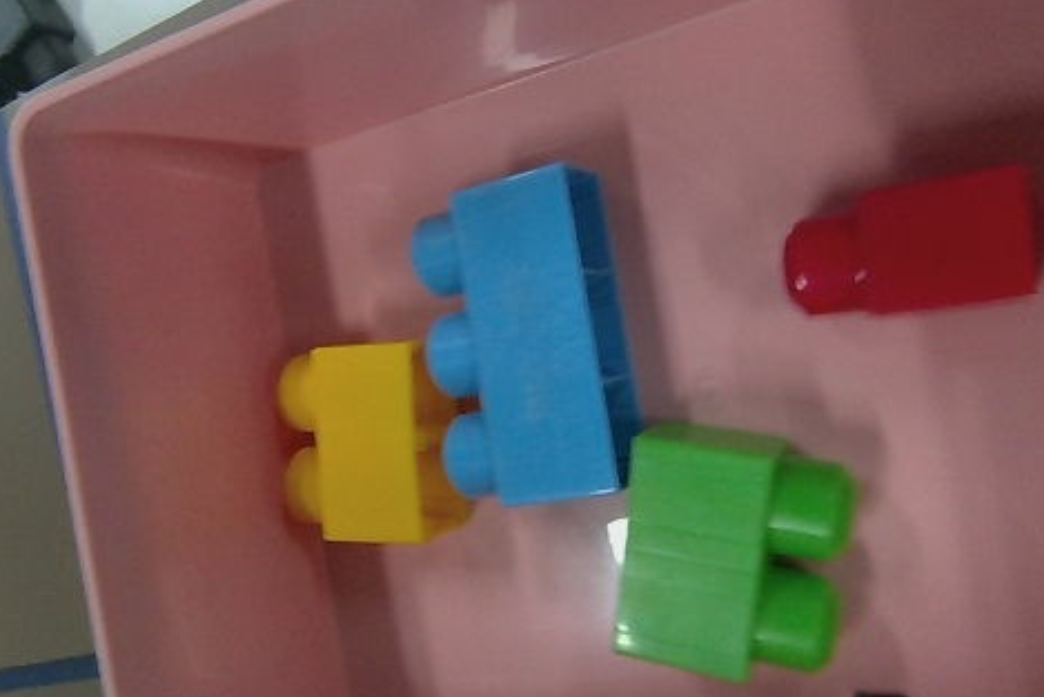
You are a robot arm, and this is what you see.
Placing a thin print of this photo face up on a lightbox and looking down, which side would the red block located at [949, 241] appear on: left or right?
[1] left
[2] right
[2] right
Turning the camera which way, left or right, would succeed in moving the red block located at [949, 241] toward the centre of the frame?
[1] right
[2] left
[1] right
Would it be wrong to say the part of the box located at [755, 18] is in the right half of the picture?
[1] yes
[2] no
[2] no
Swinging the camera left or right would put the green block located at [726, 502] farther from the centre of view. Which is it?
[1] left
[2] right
[1] left
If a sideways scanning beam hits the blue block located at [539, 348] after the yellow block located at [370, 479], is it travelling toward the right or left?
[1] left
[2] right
[2] right
